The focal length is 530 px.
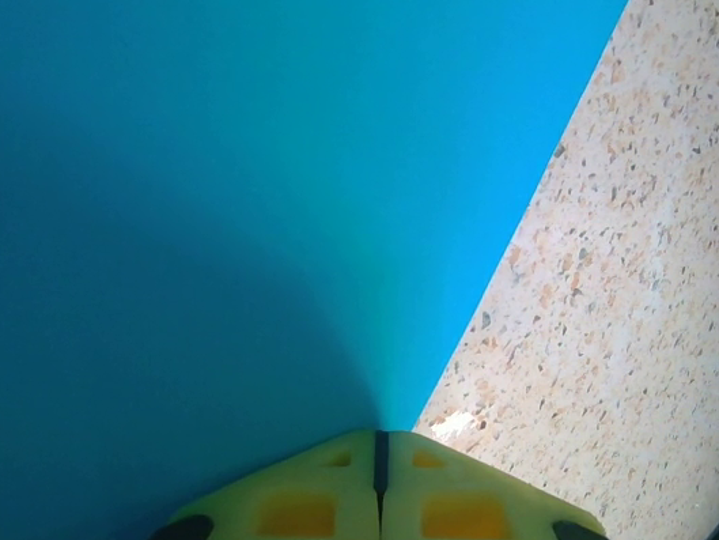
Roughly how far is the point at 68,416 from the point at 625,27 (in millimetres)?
118

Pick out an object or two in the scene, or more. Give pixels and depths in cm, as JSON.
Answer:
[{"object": "paper", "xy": [211, 185], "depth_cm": 6.3}]

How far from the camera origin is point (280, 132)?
0.066m

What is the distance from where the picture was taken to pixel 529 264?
107mm

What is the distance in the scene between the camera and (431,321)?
0.093m

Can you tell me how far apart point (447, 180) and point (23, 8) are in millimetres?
59

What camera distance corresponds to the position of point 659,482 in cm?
20.5

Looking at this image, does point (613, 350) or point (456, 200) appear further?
point (613, 350)

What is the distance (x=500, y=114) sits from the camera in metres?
0.089

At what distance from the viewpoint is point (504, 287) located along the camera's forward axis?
0.104 metres

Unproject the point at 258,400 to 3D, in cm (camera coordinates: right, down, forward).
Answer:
(-1.4, 1.9, 7.6)

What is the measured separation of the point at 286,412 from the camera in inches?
3.15

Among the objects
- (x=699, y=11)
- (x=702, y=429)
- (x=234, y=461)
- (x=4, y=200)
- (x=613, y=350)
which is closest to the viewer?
(x=4, y=200)

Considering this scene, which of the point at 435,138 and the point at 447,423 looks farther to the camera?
the point at 447,423

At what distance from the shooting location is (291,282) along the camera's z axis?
74 mm

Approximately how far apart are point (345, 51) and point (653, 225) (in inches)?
4.17

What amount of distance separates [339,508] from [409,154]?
50mm

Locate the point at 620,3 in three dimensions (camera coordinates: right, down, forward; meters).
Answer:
(0.051, -0.052, 0.101)
